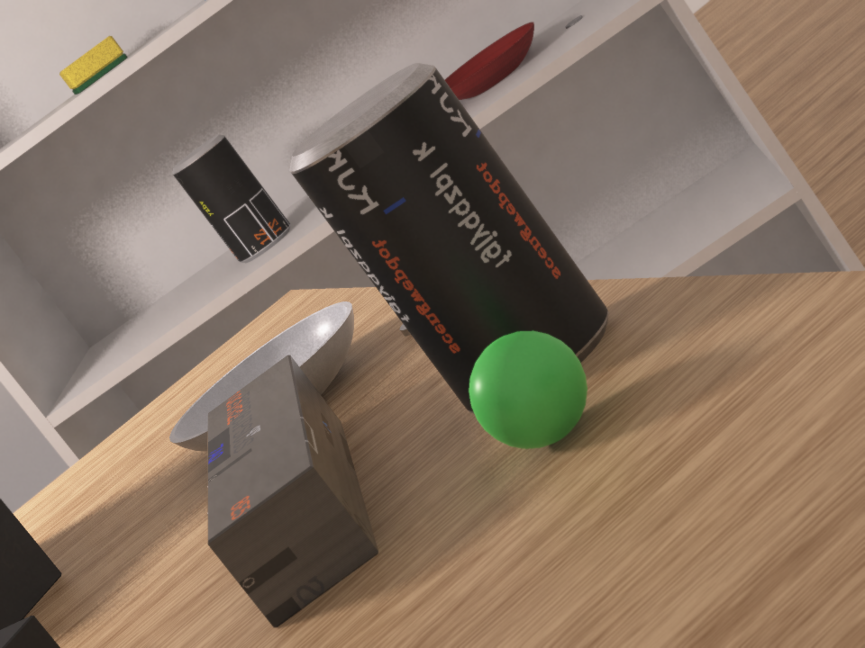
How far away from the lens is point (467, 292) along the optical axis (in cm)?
71.0

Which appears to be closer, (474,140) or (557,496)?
(557,496)

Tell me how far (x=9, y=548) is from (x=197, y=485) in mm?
96

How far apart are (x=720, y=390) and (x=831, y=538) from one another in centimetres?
13.9

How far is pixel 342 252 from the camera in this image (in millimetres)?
2202

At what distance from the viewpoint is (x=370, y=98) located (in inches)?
28.50

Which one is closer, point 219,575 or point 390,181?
point 390,181

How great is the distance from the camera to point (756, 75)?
4.794m

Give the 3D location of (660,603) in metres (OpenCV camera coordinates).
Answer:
(0.058, 0.072, 0.503)

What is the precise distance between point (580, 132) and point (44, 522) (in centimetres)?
116.5

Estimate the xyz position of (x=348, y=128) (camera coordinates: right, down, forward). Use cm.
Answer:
(-3.0, -7.0, 69.7)

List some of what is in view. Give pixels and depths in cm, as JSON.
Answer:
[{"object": "can", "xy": [443, 226], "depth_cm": 70.4}, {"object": "ball", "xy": [528, 390], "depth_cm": 64.4}]

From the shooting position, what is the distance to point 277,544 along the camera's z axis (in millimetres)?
678

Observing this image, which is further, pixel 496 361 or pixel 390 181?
pixel 390 181

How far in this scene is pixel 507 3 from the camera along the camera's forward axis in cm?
212.8

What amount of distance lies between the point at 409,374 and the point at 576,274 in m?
0.160

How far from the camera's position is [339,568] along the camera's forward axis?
0.682m

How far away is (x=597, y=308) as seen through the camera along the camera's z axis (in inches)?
28.90
